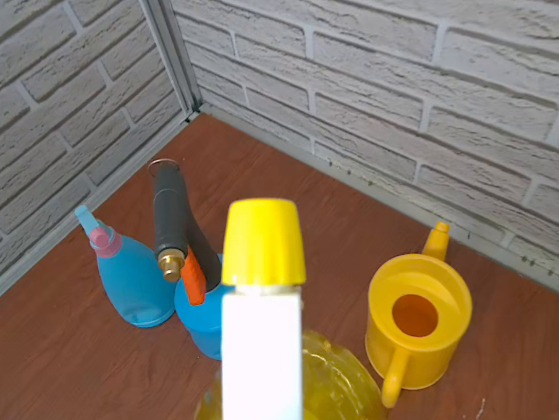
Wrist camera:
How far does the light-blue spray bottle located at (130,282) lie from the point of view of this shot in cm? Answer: Close to 49.2 centimetres.
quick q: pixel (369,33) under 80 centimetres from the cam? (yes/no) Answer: yes
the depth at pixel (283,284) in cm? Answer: Depth: 8.1 centimetres.
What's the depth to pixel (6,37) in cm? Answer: Its depth is about 56.4 centimetres.
